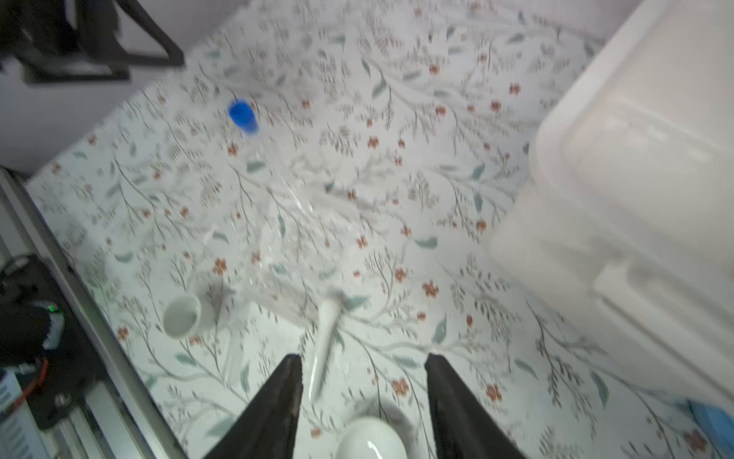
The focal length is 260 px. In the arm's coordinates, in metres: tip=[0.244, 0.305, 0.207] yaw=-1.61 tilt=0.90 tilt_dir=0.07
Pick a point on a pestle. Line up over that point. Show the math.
Pestle: at (325, 337)
Spot straight below the gripper: (387, 354)
Gap right in the image ≈ -0.063 m
Gap up in the image ≈ 0.016 m
Image right, in the arm's axes = (cos(yaw), sin(yaw)) = (cos(-1.61), sin(-1.61)) = (-0.039, -0.999)
Image up, in the arm's axes = (-sin(yaw), cos(yaw)) = (0.999, -0.039)
Move = gap right · image right + gap up · image up = -0.063 · (-0.039, -0.999) + 0.016 · (0.999, -0.039) = (0.018, 0.062) m
New position = tip + move = (0.244, 0.305) + (0.018, 0.062) = (0.262, 0.367) m
Distance to move = √(0.018² + 0.062²) = 0.065 m
Already lined up (within 0.02 m)? 0.065 ≥ 0.02, so no
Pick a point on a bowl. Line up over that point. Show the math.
Bowl: at (371, 440)
Spot straight below the gripper: (387, 354)
Gap right in the image ≈ -0.017 m
Gap up in the image ≈ -0.068 m
Image right, in the arm's axes = (cos(yaw), sin(yaw)) = (cos(-1.61), sin(-1.61)) = (-0.039, -0.999)
Image up, in the arm's axes = (-sin(yaw), cos(yaw)) = (0.999, -0.039)
Move = gap right · image right + gap up · image up = -0.017 · (-0.039, -0.999) + (-0.068) · (0.999, -0.039) = (-0.067, 0.020) m
New position = tip + move = (0.244, 0.305) + (-0.067, 0.020) = (0.177, 0.325) m
Distance to move = √((-0.067)² + 0.020²) = 0.070 m
Already lined up (within 0.02 m)? 0.070 ≥ 0.02, so no
